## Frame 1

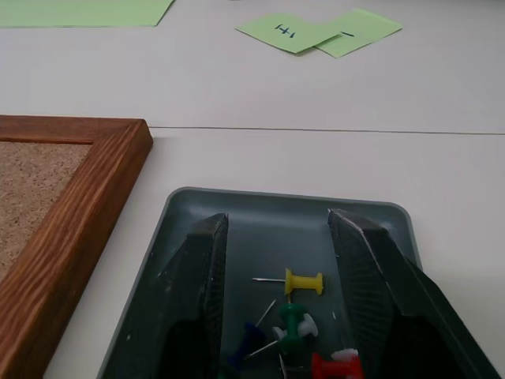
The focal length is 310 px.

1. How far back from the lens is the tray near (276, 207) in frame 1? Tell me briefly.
Maybe 12.2 centimeters.
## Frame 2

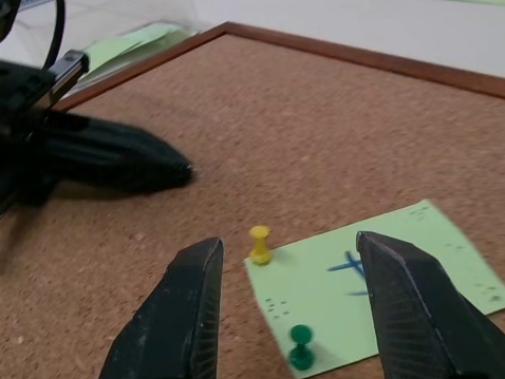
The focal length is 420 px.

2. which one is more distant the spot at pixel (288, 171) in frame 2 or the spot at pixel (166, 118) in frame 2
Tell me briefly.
Probably the spot at pixel (166, 118) in frame 2.
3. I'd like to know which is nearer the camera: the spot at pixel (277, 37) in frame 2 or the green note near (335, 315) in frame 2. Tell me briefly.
Going with the green note near (335, 315) in frame 2.
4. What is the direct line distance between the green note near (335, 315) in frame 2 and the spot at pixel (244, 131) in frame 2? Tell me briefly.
About 12.6 centimeters apart.
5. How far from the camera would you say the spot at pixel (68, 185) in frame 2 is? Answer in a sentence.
The depth is 21.9 centimeters.
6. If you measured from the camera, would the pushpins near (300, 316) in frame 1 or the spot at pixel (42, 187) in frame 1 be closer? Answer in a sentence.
The pushpins near (300, 316) in frame 1 is closer to the camera.
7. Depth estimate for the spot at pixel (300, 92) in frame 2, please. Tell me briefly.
Roughly 25.5 centimeters from the viewpoint.
